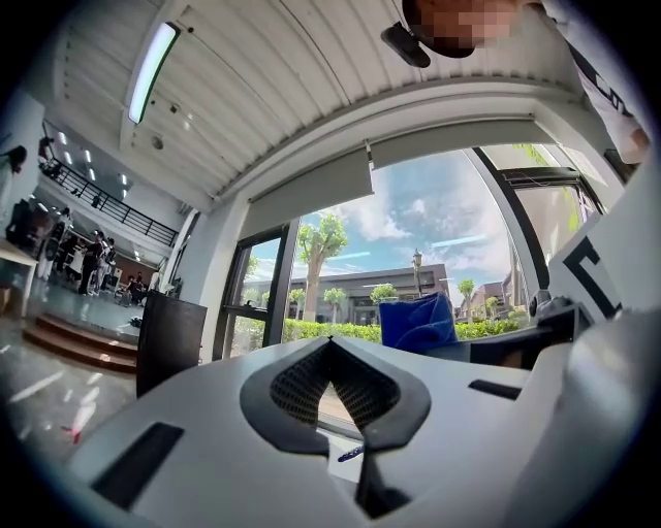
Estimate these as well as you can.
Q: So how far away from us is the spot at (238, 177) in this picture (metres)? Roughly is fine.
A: 2.03 metres
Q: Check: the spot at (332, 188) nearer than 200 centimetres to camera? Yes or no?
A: yes
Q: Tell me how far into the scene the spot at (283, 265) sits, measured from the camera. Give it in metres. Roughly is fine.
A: 1.33 metres
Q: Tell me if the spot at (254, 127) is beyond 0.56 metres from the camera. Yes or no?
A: yes
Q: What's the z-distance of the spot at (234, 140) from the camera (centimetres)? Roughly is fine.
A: 151 centimetres
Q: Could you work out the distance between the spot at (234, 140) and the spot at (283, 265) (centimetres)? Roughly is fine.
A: 180 centimetres
